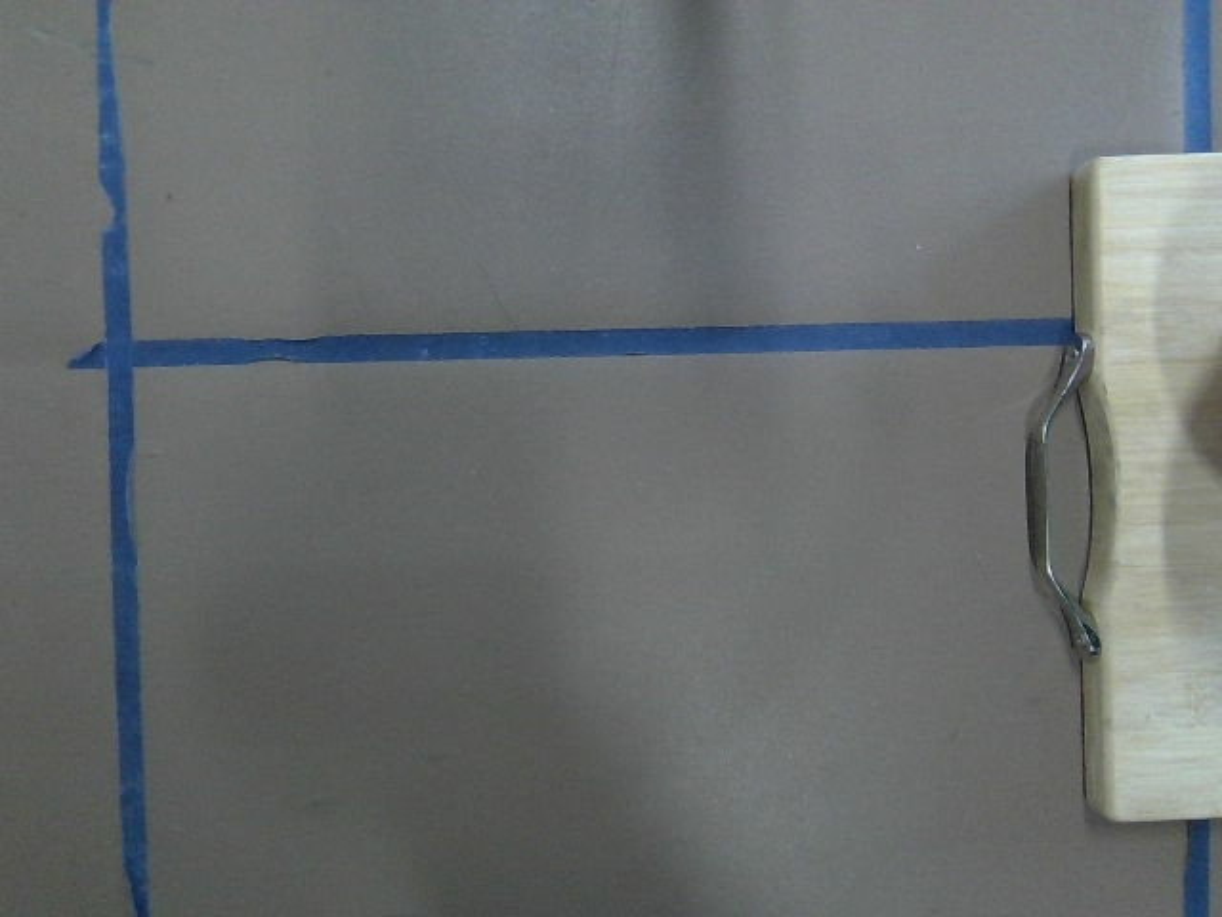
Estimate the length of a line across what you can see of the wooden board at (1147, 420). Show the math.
Physical span ≈ 23.7 cm
Edges: (1147, 157), (1147, 818)
Apparent span = 818 - 157 = 661 px
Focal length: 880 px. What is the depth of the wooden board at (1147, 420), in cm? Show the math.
Distance = focal length × physical span / apparent span = 880 × 23.7 / 661 = 31.6 cm
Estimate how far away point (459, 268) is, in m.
0.328
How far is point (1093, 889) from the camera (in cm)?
33.5
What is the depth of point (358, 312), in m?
0.328
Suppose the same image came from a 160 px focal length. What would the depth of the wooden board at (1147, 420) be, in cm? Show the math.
Distance = focal length × physical span / apparent span = 160 × 23.7 / 661 = 5.7 cm
